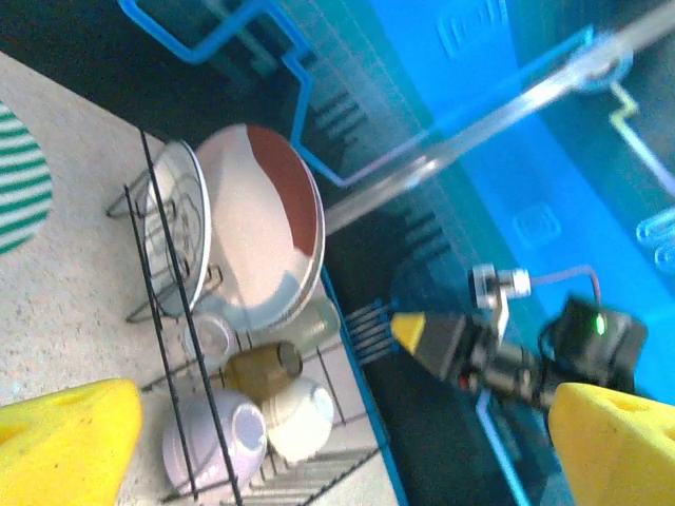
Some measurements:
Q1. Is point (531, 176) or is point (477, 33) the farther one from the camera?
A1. Point (531, 176)

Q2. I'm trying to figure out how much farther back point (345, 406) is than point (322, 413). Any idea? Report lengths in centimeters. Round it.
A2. 24 cm

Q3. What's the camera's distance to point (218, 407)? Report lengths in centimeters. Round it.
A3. 42 cm

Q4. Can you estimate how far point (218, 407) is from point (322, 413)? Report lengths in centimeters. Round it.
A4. 18 cm

